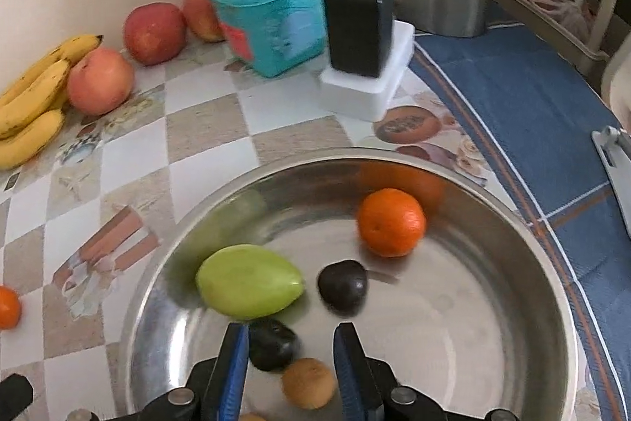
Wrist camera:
Which appears later when sweeping across the photo from left to right, the black adapter or the green fruit at (241, 281)?
The black adapter.

Pushing the metal bowl at (468, 319) from its right side in the image, would it travel toward the edge or the middle of the photo?
The middle.

Reading the image line by line, starting at the top like a page of text, which of the black adapter or the green fruit at (241, 281) comes earlier?
The black adapter.

